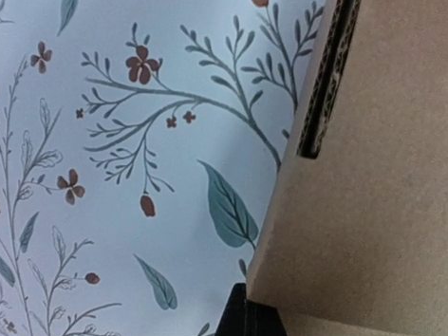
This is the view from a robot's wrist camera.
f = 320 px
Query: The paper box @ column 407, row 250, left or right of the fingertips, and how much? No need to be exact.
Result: Right by 4 centimetres.
